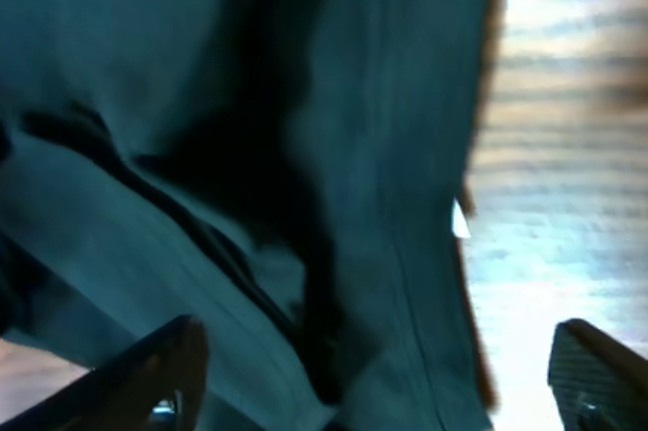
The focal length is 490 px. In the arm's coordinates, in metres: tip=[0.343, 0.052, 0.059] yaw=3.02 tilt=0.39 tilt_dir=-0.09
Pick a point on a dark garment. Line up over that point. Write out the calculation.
Dark garment: at (277, 107)
Spot straight below the gripper: (462, 192)
Error right in the image ≈ -0.062 m
Error up in the image ≈ 0.021 m
Image right, in the arm's axes = (cos(yaw), sin(yaw)) = (cos(3.02), sin(3.02)) = (-0.993, 0.121)
Image up, in the arm's axes = (-sin(yaw), cos(yaw)) = (-0.121, -0.993)
Move = error right × image right + error up × image up = -0.062 × (-0.993, 0.121) + 0.021 × (-0.121, -0.993) = (0.059, -0.028) m
New position = tip + move = (0.343, 0.052) + (0.059, -0.028) = (0.402, 0.024) m
Length of the move = √(0.059² + (-0.028)²) = 0.065 m
Already lined up (within 0.02 m)? 0.065 ≥ 0.02, so no
